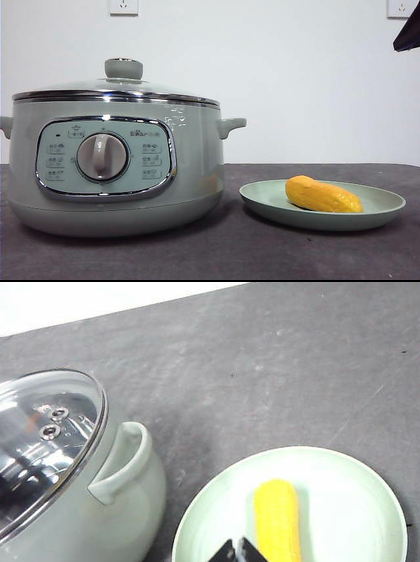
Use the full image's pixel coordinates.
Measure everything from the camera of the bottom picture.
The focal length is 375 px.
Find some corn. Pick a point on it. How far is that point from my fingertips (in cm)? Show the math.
Where the fingertips would meet: at (236, 548), depth ≈ 13.4 cm
Corn: at (280, 528), depth ≈ 31.0 cm
Ahead = object depth − fingertip depth = 31.0 − 13.4 = 17.6 cm
Right of the fingertips ≈ 3.6 cm
Down from the fingertips ≈ 1.7 cm
Total distance = √(ahead² + right² + down²) = √(17.6² + 3.6² + 1.7²) = 18.0 cm
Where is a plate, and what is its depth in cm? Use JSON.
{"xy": [356, 519], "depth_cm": 33.1}
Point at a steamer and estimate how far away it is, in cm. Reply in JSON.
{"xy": [56, 519], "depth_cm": 27.4}
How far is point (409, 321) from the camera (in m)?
0.492
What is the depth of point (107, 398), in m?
0.342
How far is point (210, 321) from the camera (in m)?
0.671
